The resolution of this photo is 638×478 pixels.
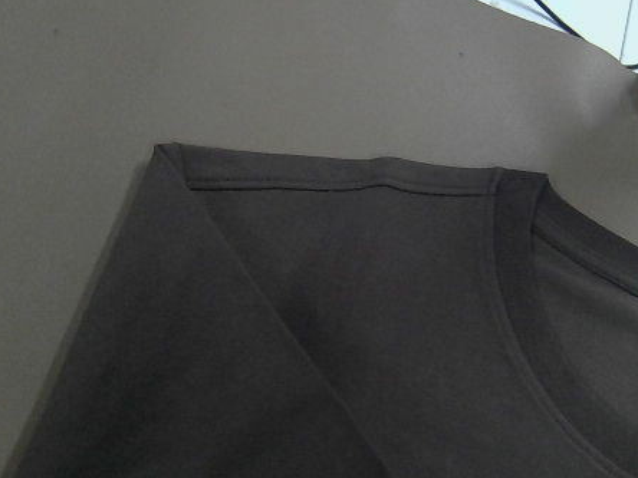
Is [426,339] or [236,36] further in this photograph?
[236,36]

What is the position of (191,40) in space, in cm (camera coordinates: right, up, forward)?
(-5.2, 8.2, 28.4)

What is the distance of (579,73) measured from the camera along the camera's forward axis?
323mm

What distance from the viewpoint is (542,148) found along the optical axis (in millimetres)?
300

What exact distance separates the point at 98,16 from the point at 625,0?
16.45 inches

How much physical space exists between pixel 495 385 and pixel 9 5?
0.786 feet

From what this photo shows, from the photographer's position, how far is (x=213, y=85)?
277mm

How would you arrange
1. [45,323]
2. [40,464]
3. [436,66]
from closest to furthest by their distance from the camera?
[40,464], [45,323], [436,66]

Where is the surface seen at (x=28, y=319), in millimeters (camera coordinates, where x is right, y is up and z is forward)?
(-95, -27, 224)

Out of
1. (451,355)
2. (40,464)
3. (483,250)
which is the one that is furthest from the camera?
(483,250)

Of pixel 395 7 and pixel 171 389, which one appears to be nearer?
pixel 171 389

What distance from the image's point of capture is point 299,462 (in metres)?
0.219

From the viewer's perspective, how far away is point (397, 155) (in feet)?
0.925

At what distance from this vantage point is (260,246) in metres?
0.251

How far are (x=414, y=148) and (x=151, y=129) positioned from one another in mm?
107

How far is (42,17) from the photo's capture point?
27.3cm

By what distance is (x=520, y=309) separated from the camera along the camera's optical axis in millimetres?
263

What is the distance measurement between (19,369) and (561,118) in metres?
0.249

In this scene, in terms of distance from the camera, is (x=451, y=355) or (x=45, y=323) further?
(x=451, y=355)

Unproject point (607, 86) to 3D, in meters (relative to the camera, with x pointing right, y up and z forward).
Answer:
(0.141, 0.075, 0.323)

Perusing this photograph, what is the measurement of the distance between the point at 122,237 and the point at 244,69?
0.298 ft

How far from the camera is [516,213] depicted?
28.1 centimetres
